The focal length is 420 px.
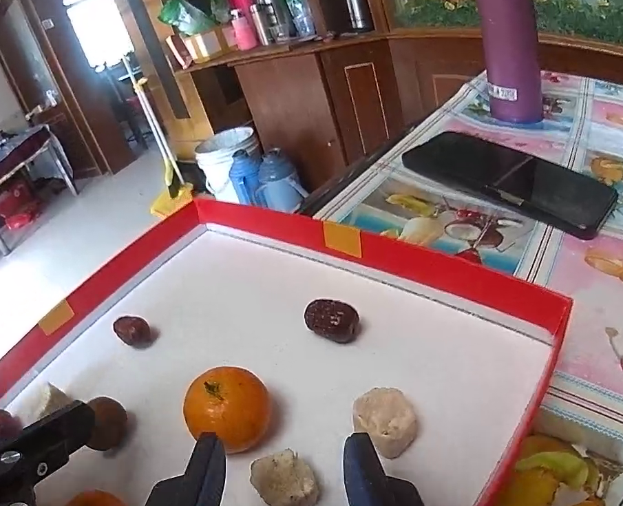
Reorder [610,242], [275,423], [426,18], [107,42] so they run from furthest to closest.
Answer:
[107,42], [426,18], [610,242], [275,423]

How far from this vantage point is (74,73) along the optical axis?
2.923 m

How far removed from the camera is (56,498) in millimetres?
149

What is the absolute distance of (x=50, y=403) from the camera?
0.181 metres

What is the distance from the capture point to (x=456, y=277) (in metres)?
0.189

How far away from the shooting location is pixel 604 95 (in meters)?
0.417

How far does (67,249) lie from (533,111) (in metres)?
2.663

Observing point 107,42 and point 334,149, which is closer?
point 334,149

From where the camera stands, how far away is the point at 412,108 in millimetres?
1421

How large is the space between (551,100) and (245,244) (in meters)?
0.426

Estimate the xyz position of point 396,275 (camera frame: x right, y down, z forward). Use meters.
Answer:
(0.043, 0.011, 0.215)

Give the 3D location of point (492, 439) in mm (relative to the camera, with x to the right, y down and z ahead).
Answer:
(70, 66, 138)

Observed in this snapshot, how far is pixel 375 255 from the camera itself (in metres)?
0.219

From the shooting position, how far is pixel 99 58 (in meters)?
3.298

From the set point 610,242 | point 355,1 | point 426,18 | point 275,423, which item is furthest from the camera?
point 355,1

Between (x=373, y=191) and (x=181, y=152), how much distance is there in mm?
2183

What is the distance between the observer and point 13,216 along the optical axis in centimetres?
317.7

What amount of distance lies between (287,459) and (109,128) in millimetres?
3774

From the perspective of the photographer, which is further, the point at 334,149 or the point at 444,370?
the point at 334,149

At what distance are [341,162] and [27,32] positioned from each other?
3617 mm

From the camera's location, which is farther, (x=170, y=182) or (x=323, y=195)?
(x=170, y=182)

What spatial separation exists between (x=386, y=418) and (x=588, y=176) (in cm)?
29.1

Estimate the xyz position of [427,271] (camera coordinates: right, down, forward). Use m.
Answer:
(0.056, 0.008, 0.200)
